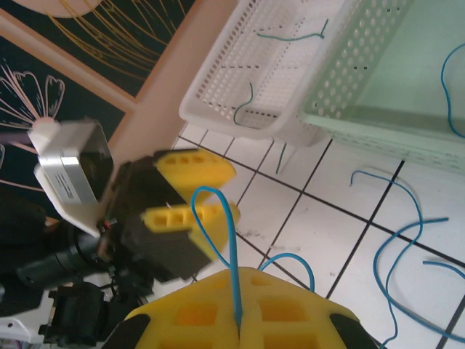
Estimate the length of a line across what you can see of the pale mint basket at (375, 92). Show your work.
Physical span ≈ 15.2 cm
Edges: (306, 87), (441, 87)
Span in the image = 441 - 306 = 135 px
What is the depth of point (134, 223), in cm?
19.1
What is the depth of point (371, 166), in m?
0.339
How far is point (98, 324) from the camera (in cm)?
43.4
